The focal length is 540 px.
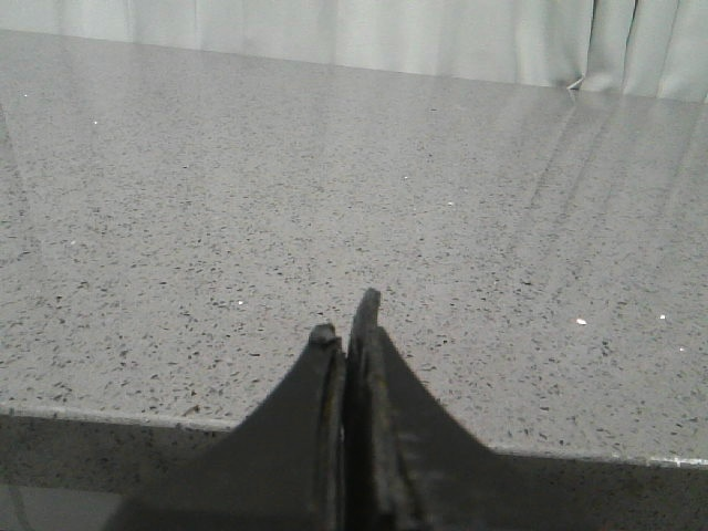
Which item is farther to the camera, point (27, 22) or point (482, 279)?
point (27, 22)

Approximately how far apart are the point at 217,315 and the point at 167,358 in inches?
1.26

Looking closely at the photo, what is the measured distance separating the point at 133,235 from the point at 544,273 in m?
0.223

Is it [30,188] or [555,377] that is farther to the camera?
[30,188]

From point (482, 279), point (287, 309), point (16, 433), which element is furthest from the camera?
point (482, 279)

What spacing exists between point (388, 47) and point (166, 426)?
654 mm

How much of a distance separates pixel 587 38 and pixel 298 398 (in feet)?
2.526

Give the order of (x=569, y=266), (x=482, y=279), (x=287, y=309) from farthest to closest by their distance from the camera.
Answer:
(x=569, y=266)
(x=482, y=279)
(x=287, y=309)

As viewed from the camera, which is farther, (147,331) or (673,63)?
(673,63)

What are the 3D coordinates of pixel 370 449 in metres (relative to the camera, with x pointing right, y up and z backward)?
(0.002, -0.030, -0.079)

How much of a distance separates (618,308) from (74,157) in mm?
352

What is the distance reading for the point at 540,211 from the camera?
0.372 meters

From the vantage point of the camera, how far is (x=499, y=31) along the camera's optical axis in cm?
72.7

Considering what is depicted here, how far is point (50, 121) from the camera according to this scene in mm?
436

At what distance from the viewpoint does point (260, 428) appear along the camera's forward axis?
0.240ft

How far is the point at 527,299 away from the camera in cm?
27.2

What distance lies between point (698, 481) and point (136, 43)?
0.769m

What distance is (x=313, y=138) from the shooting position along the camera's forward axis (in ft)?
1.521

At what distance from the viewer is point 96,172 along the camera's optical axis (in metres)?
0.358

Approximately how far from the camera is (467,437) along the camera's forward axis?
0.242 feet

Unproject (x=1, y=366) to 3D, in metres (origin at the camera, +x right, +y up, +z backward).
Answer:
(-0.129, -0.046, -0.199)

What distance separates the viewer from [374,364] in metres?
0.096

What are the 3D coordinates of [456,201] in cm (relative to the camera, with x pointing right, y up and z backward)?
(7.0, 2.7, -37.4)
